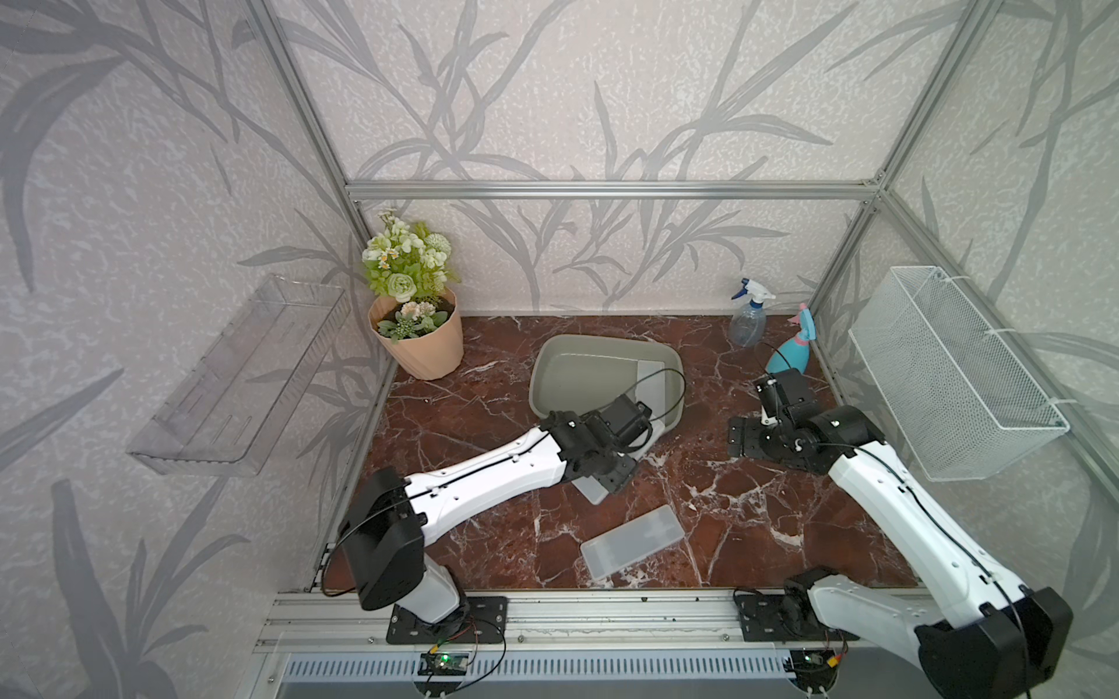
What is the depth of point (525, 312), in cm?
127.2
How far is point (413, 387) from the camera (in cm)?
107.9
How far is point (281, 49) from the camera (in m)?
0.748
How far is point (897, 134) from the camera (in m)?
0.890
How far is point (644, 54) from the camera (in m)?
0.788
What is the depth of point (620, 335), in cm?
118.9
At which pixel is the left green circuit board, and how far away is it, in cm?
(429, 663), 71.3 cm
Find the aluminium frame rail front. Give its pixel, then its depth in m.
(538, 623), 0.758 m
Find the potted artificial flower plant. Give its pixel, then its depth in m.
(419, 320), 0.958 m
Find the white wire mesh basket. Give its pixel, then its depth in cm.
(973, 416), 61.3 cm
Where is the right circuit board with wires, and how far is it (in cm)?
(816, 670), 72.5 cm
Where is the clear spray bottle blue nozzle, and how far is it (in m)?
(748, 325), 1.167 m
